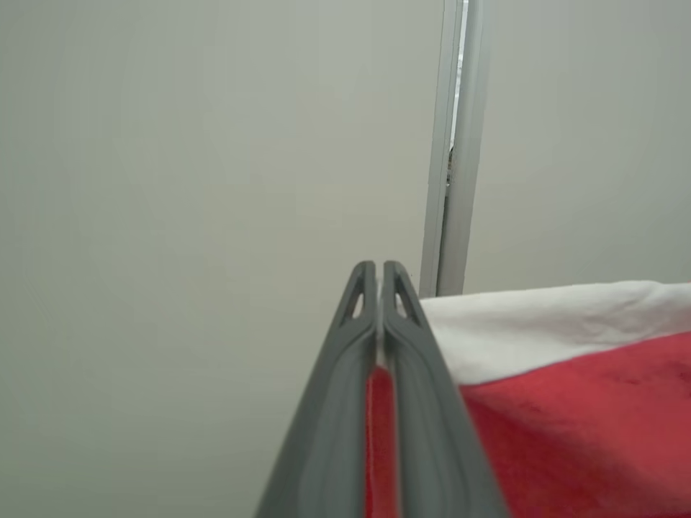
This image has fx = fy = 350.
Operator: distance camera the point at <247, 250>
(A) 48 cm
(B) 24 cm
Robot: A
Operator: How far is the point at <32, 319> from me, looking through this camera?
(A) 45 cm
(B) 82 cm
(C) 148 cm
Robot: A
Operator: Tell me how far it is between the point at <476, 206> and the point at <610, 256>.
(A) 29 cm
(B) 59 cm
Robot: A
Operator: What depth does the camera see the point at <161, 401> at?
(A) 50 cm
(B) 106 cm
(C) 24 cm
Robot: A
Operator: Less than 70 cm between the lens and the point at <476, 206>?
(A) Yes
(B) No
Robot: A
Operator: dist the point at <247, 250> to the point at <480, 285>?
(A) 35 cm
(B) 23 cm
(C) 54 cm
Robot: A
Operator: how far away is the point at <151, 224> from the camera in this shot
(A) 45 cm
(B) 21 cm
Robot: A
